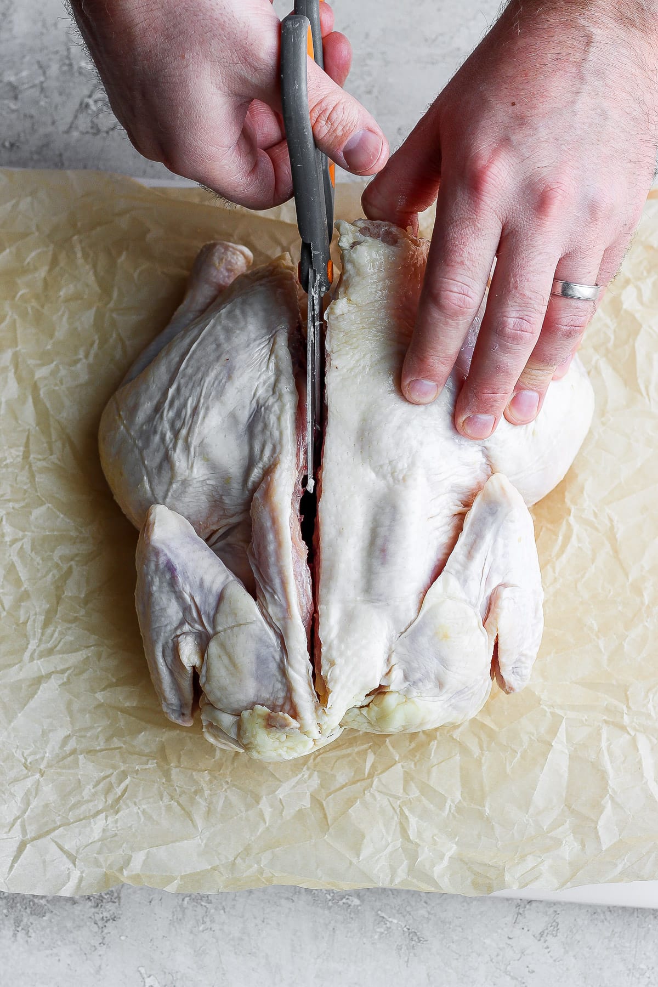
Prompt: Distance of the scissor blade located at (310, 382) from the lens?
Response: approximately 58.8cm

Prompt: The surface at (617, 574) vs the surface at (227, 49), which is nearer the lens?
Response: the surface at (227, 49)

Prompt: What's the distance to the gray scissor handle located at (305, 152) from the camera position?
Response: approximately 53.1cm

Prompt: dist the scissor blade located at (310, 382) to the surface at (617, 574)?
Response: approximately 18.9cm

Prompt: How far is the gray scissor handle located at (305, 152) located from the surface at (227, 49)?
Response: approximately 5.5cm

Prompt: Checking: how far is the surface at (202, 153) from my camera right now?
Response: approximately 56.7cm

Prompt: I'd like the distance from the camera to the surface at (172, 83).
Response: approximately 54.5cm

